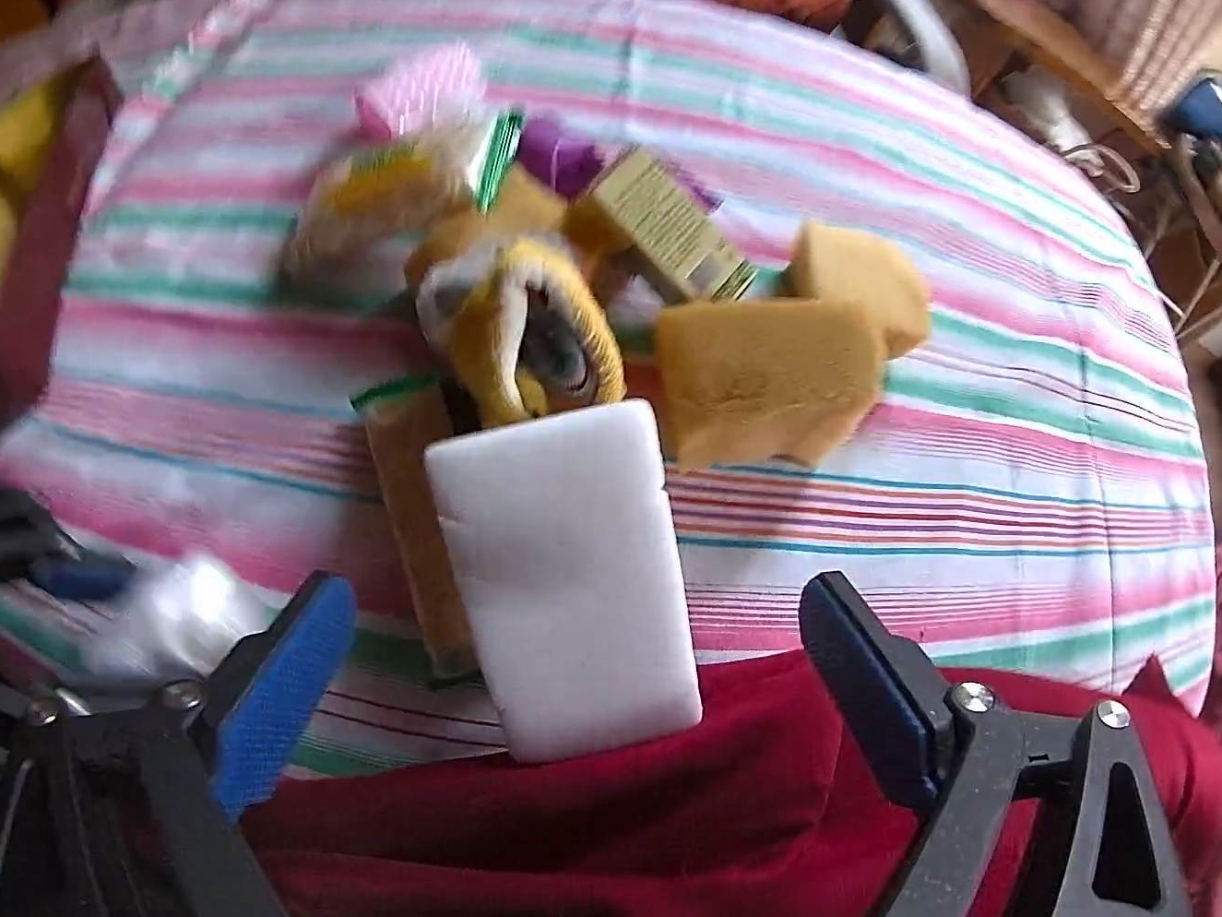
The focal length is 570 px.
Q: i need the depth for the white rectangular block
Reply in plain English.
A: From where the picture was taken, the white rectangular block is about 0.134 m away.
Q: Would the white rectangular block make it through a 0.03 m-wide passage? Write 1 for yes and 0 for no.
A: 0
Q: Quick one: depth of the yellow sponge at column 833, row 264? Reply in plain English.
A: The photo places the yellow sponge at column 833, row 264 at a depth of 0.220 m.
